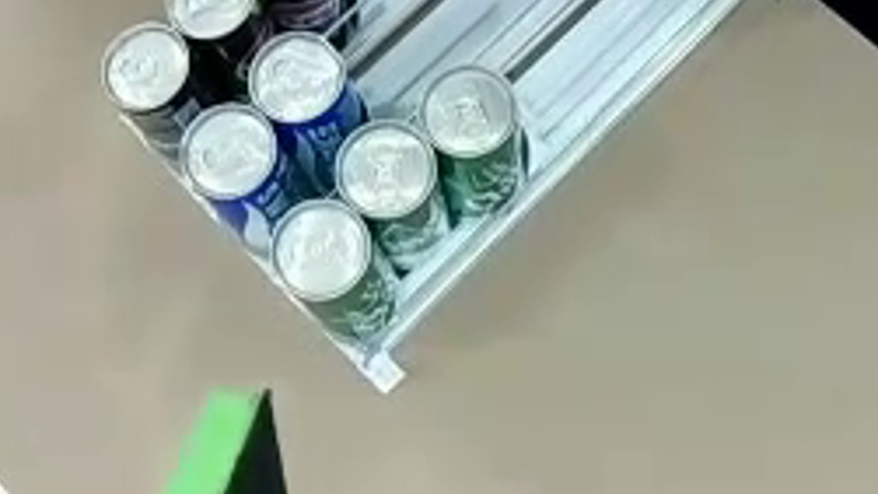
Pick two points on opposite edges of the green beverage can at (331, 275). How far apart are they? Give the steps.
Real size ≈ 4.8 cm
Opposite edges: (293, 297), (376, 252)
Size in pixels = √((376 − 293)² + (297 − 252)²) = 94 px
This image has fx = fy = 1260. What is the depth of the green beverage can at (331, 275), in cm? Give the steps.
Distance = focal length × real size / size in pixels = 1260 × 4.8 / 94 = 64.3 cm
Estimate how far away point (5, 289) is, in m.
0.74
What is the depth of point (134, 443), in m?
0.71
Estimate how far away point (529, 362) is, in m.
0.73
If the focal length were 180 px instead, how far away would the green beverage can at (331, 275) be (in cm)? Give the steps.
Distance = focal length × real size / size in pixels = 180 × 4.8 / 94 = 9.2 cm
